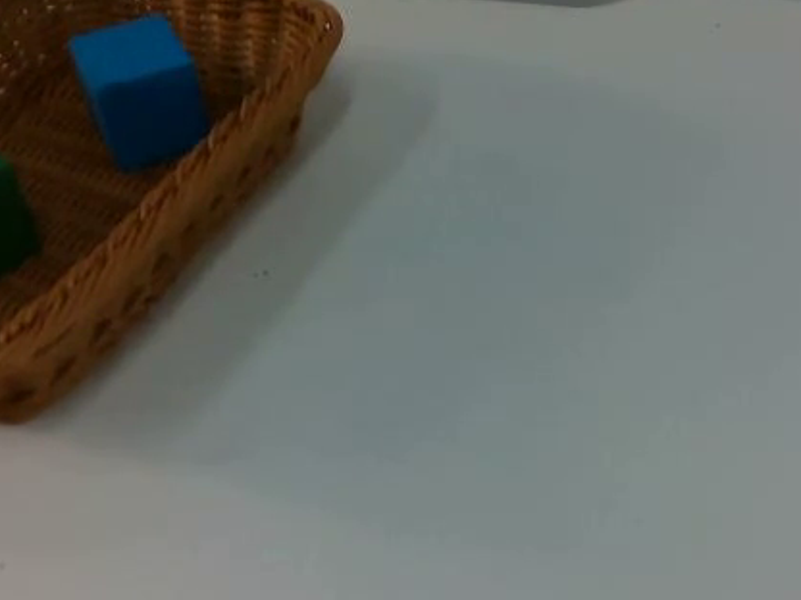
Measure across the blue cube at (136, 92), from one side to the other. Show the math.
Actual size: about 5.3 cm
Edge pixels: (91, 108), (197, 73)
Size in pixels = sqrt((197 - 91)^2 + (108 - 73)^2) = 112 px
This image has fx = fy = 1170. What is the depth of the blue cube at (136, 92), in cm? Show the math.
Depth = focal length * actual size / size in pixels = 1170 * 5.3 / 112 = 55.4 cm
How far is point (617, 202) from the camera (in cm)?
59.7
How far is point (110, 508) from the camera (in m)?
0.476
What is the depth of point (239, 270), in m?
0.567
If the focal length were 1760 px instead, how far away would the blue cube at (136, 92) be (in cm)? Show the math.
Depth = focal length * actual size / size in pixels = 1760 * 5.3 / 112 = 83.3 cm
